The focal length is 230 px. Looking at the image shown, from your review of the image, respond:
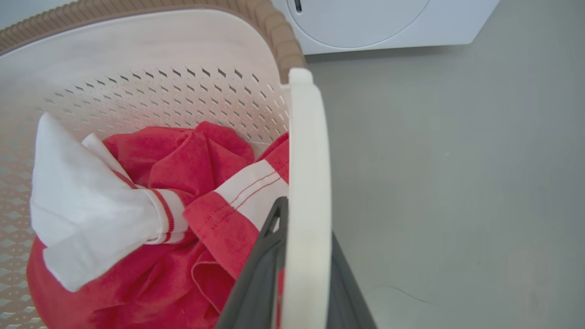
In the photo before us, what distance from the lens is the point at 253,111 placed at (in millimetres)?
176
